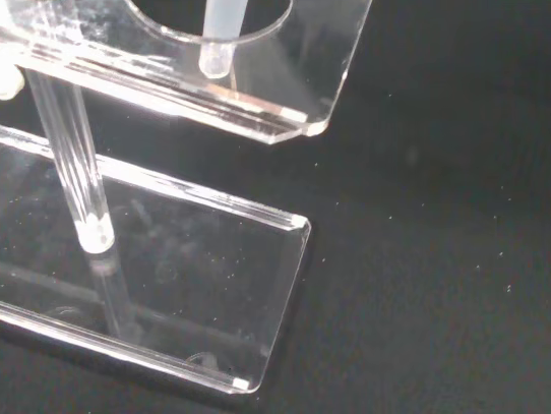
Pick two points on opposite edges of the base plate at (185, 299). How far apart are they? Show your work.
True size ≈ 9.9 cm
Opposite edges: (90, 348), (144, 169)
Apparent size = √((144 − 90)² + (348 − 169)²) = 187 px
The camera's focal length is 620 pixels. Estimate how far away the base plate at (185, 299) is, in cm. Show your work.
Distance = focal length × true size ÷ apparent size = 620 × 9.9 ÷ 187 = 32.8 cm
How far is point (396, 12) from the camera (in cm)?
45.4
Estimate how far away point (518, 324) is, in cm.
31.9
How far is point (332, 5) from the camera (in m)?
0.165
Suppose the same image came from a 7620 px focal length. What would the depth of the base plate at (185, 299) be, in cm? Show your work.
Distance = focal length × true size ÷ apparent size = 7620 × 9.9 ÷ 187 = 403.4 cm
